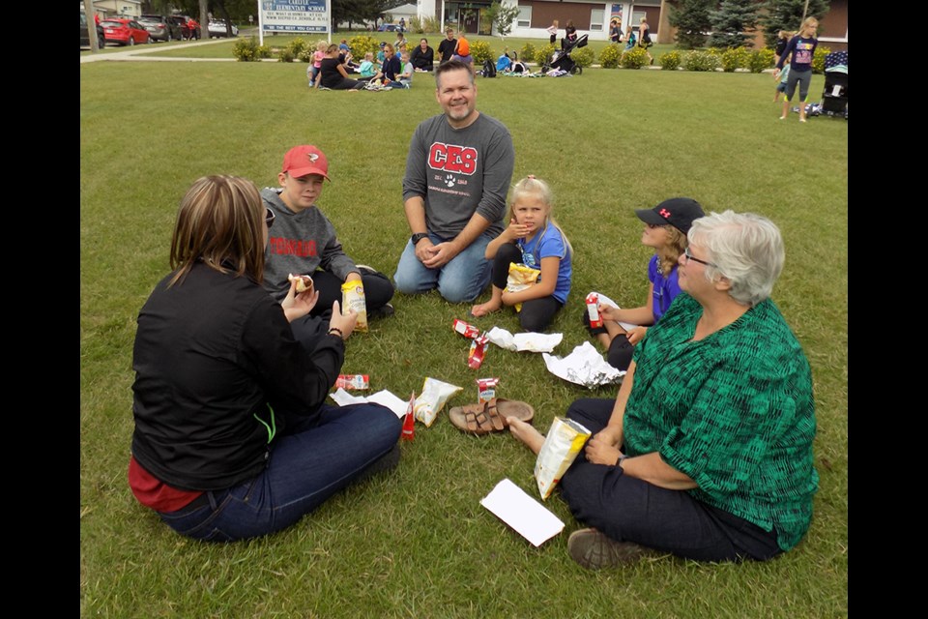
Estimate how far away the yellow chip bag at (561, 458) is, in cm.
263.9
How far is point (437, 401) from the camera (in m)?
3.389
